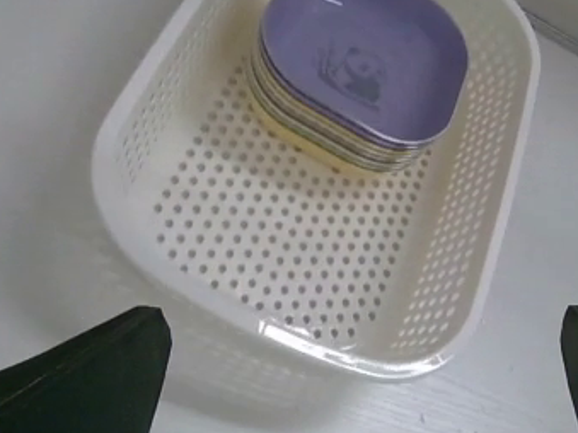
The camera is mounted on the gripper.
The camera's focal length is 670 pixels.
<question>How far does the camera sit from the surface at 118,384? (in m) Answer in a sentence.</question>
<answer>The camera is separated from the surface at 118,384 by 0.129 metres.</answer>
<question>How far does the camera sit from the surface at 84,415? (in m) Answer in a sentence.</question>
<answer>The camera is separated from the surface at 84,415 by 0.115 metres.</answer>
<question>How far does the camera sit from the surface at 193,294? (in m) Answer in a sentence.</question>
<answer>The camera is separated from the surface at 193,294 by 0.356 metres.</answer>
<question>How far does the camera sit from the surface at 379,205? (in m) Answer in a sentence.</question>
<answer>The camera is separated from the surface at 379,205 by 0.498 metres.</answer>
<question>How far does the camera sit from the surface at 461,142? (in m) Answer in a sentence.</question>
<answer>The camera is separated from the surface at 461,142 by 0.531 metres.</answer>
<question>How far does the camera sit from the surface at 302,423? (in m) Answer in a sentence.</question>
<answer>The camera is separated from the surface at 302,423 by 0.415 metres.</answer>
